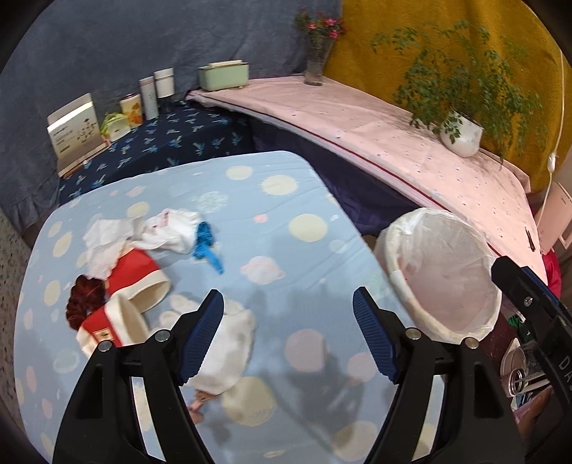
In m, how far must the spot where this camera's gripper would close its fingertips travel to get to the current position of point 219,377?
0.127

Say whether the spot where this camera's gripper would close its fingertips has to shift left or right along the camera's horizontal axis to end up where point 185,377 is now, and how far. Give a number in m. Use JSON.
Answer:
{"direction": "left", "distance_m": 0.036}

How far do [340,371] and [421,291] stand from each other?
1.201 feet

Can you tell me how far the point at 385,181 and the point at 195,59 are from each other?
92.4cm

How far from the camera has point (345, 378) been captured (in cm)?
18.5

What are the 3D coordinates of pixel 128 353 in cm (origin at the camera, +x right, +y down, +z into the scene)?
(-6.4, 4.9, 6.1)

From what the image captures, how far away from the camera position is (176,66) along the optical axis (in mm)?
651

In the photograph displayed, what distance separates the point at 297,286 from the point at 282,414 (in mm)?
150

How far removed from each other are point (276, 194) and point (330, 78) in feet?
3.516

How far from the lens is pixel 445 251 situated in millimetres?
377

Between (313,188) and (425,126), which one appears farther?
(425,126)

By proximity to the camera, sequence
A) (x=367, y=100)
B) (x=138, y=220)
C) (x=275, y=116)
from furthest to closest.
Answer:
(x=367, y=100), (x=275, y=116), (x=138, y=220)

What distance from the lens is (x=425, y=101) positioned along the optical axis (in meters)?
0.452

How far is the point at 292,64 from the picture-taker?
985 mm

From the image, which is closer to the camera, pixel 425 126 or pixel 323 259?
pixel 323 259

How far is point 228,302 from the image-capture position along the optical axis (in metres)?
0.225

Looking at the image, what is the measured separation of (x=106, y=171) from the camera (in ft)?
1.481

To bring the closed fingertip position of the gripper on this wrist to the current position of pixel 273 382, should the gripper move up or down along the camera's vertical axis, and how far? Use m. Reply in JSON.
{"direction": "down", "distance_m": 0.114}

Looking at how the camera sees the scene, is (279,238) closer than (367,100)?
Yes

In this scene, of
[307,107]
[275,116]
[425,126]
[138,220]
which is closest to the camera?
[138,220]

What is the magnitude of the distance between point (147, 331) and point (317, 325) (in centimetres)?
19.1

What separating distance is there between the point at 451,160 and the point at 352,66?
0.767m

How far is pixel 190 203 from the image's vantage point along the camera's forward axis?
1.104ft

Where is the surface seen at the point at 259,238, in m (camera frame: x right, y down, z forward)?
(-0.038, 0.010, 0.300)

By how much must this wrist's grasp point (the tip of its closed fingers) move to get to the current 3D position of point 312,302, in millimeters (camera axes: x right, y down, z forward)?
(30, 47, 113)

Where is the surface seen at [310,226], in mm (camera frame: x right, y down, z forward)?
(34, -7, 320)

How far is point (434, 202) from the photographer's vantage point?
362 millimetres
